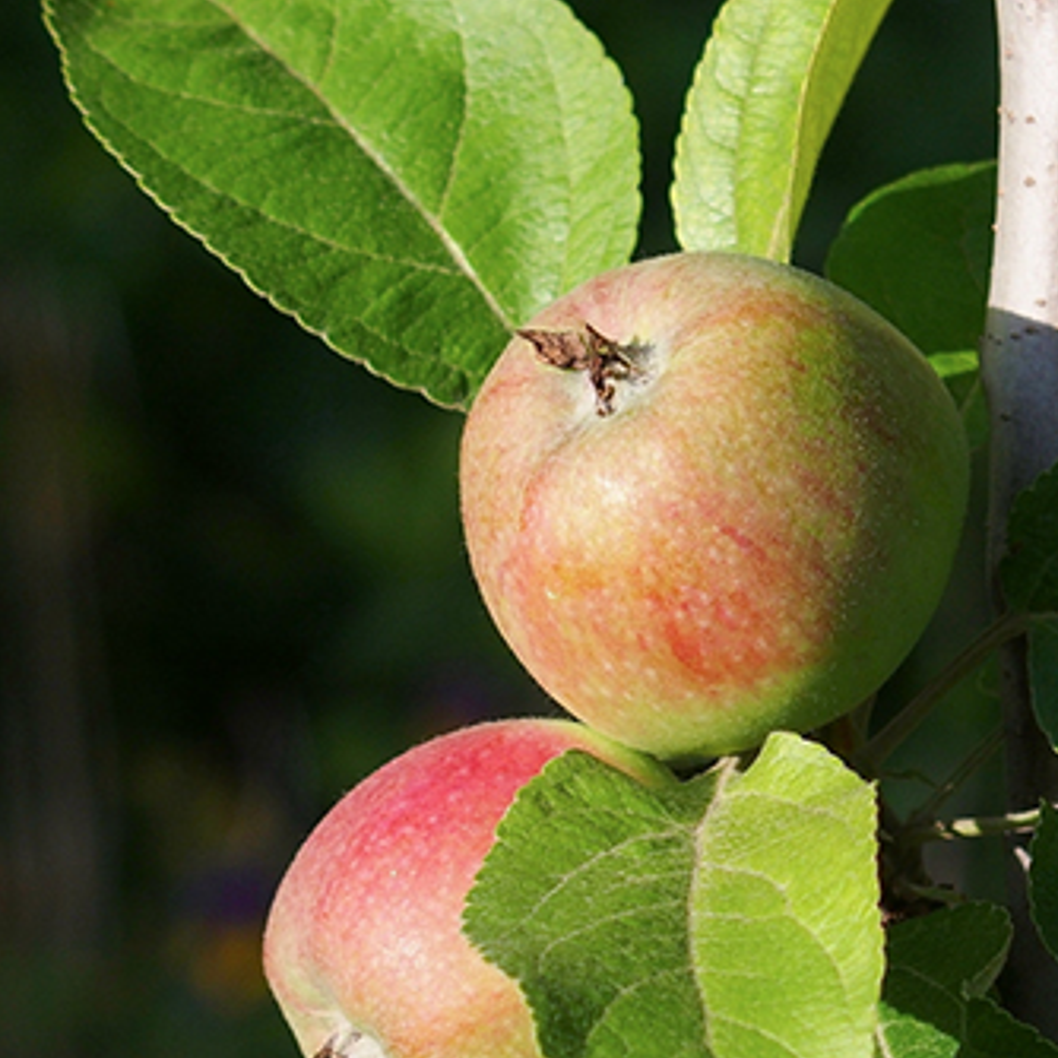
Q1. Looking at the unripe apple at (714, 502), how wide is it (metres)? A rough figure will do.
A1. 0.06 m.

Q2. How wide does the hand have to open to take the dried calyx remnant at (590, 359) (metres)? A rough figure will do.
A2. 0.01 m.

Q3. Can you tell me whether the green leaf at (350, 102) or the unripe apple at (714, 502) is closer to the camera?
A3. The unripe apple.

